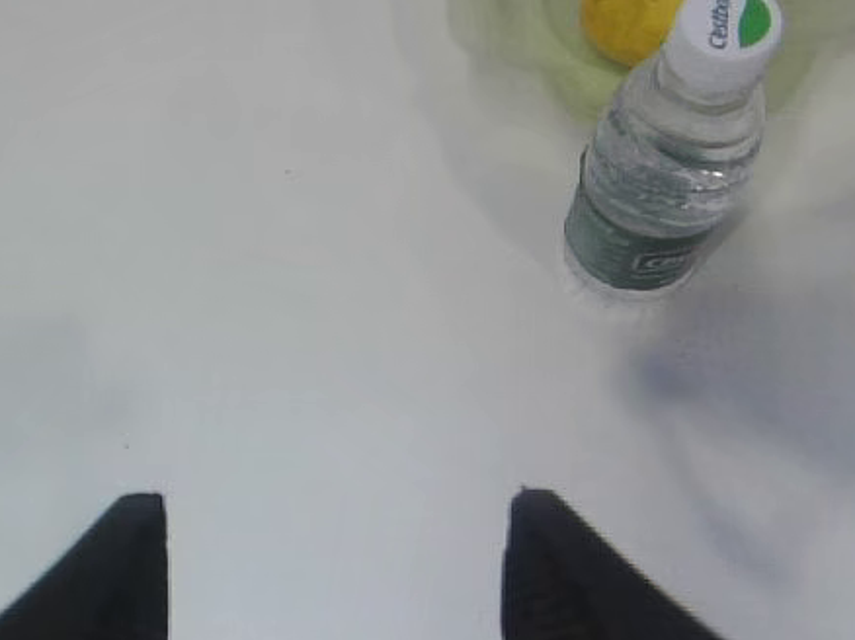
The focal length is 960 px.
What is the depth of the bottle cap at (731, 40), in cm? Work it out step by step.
Actual size ≈ 3.0 cm
Edges: (678, 14), (767, 59)
Size in the image = √((767 - 678)² + (59 - 14)²) = 100 px
Distance = focal length × actual size / size in the image = 960 × 3.0 / 100 = 28.8 cm
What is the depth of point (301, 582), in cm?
42.2
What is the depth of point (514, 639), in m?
0.113
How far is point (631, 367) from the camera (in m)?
0.440
